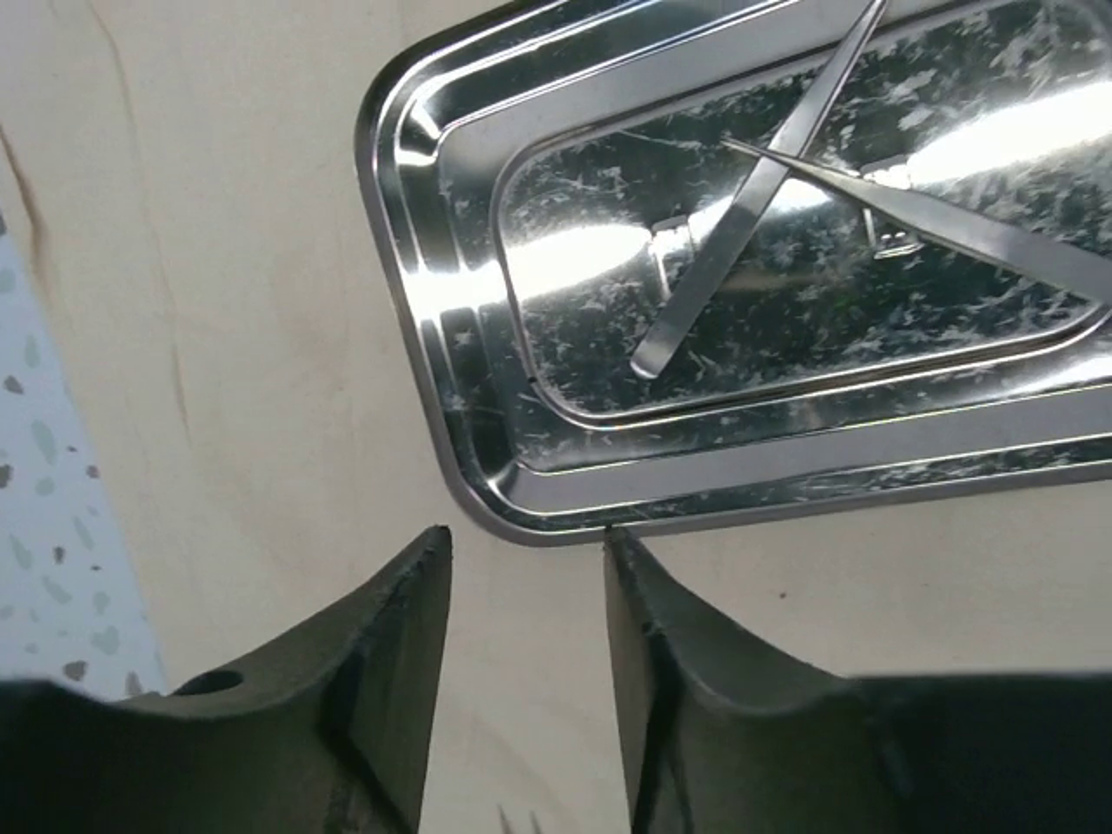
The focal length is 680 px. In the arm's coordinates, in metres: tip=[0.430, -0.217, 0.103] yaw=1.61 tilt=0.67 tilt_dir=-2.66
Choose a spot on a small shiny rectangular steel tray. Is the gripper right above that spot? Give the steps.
Small shiny rectangular steel tray: at (549, 172)
Where the gripper would land: (620, 439)
Error right in the image ≈ -0.025 m
Error up in the image ≈ 0.084 m
Image right, in the arm's axes = (cos(yaw), sin(yaw)) = (cos(1.61), sin(1.61)) = (-0.039, 0.999)
Image up, in the arm's axes = (-sin(yaw), cos(yaw)) = (-0.999, -0.039)
Move = error right · image right + error up · image up = -0.025 · (-0.039, 0.999) + 0.084 · (-0.999, -0.039) = (-0.083, -0.028) m
Goal = tip + move = (0.430, -0.217) + (-0.083, -0.028) = (0.347, -0.245) m
Distance to move = √((-0.083)² + (-0.028)²) = 0.088 m
Lined up (within 0.02 m)? 0.088 ≥ 0.02, so no
